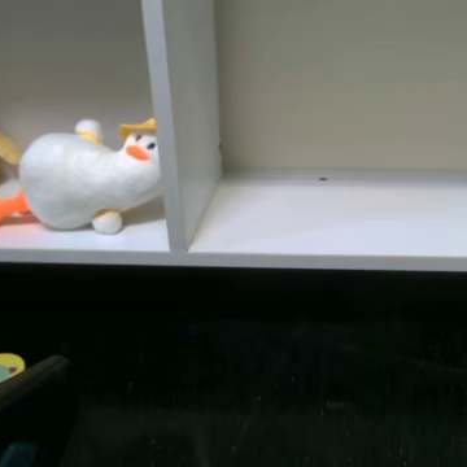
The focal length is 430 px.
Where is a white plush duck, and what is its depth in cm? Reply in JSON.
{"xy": [83, 180], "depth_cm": 31.4}
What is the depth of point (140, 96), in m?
0.414
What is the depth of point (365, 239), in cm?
33.2
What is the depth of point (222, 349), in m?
0.355
